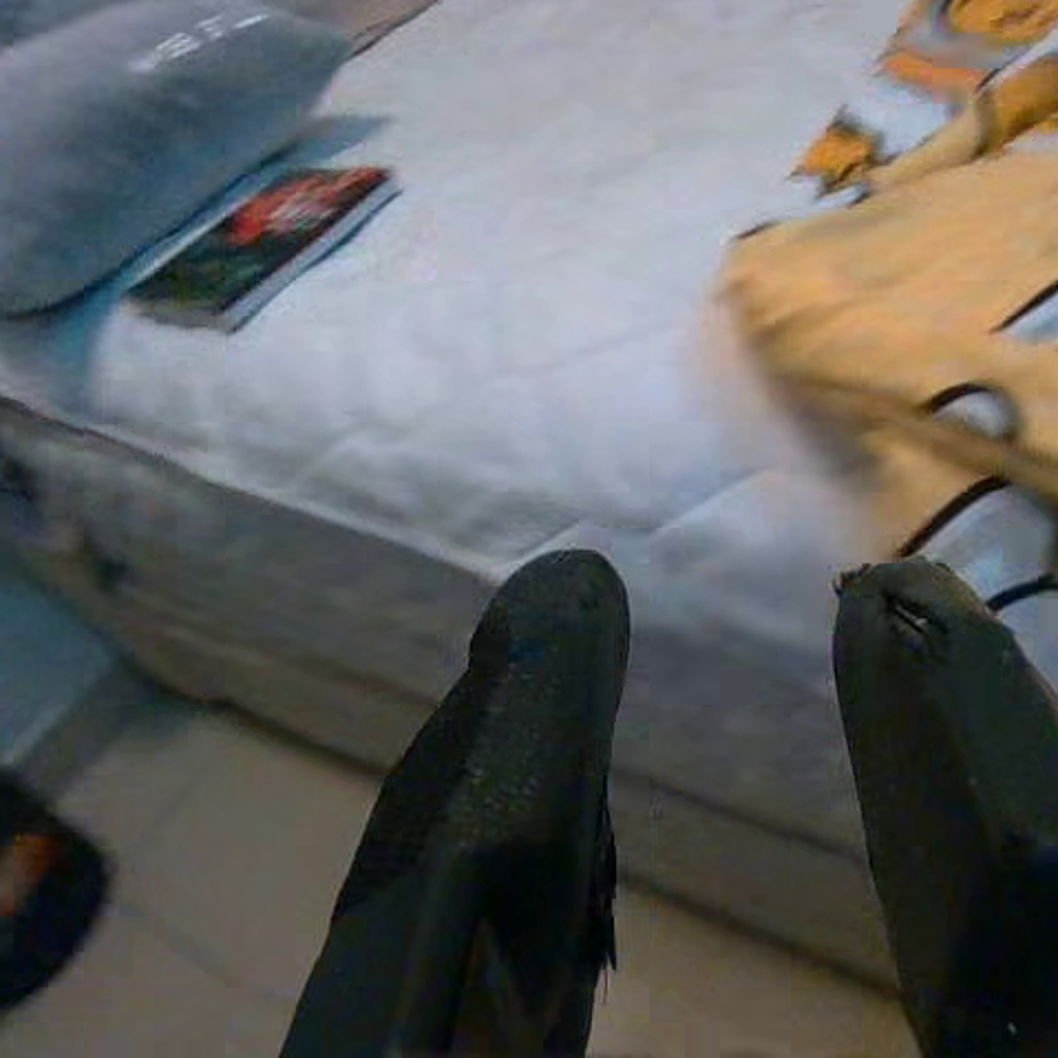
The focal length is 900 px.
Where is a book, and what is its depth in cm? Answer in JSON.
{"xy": [299, 219], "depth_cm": 72.3}
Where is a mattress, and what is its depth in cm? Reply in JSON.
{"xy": [509, 378], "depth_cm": 53.6}
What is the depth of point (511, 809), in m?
0.062
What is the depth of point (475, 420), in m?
0.534
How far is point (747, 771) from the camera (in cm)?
56.7
